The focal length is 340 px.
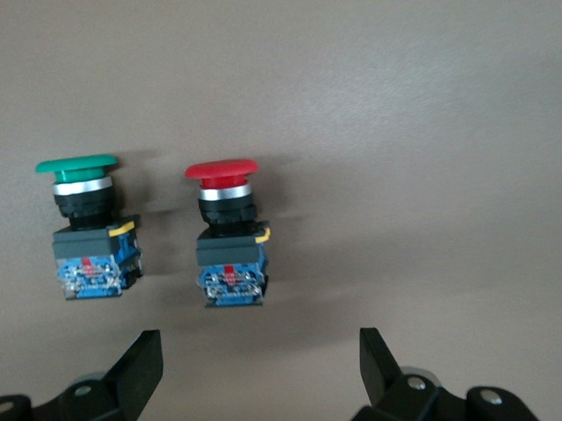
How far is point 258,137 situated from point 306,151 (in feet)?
0.09

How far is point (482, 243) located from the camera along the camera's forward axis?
0.657ft

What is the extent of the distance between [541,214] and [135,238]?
24.3cm

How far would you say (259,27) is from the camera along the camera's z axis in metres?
0.18

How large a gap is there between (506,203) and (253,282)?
0.15 m

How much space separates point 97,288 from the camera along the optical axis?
18.9 centimetres

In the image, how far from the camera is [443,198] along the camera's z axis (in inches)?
7.75

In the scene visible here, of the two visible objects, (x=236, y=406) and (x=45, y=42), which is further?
(x=236, y=406)

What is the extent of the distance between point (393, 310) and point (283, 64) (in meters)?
0.16

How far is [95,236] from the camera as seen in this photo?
18.5 centimetres

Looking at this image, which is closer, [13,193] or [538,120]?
[538,120]

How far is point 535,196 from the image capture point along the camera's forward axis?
194mm

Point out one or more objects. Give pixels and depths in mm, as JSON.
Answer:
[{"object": "red button", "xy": [226, 229], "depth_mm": 186}, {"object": "green button", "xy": [87, 224], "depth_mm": 188}]

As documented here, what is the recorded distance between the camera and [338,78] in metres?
0.19

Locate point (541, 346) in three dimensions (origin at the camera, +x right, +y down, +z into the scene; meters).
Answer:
(0.161, 0.084, 0.210)

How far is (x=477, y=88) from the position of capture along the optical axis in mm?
185

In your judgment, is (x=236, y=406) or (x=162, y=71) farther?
(x=236, y=406)

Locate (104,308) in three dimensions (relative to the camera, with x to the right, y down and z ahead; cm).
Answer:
(-11.8, 6.4, 22.3)
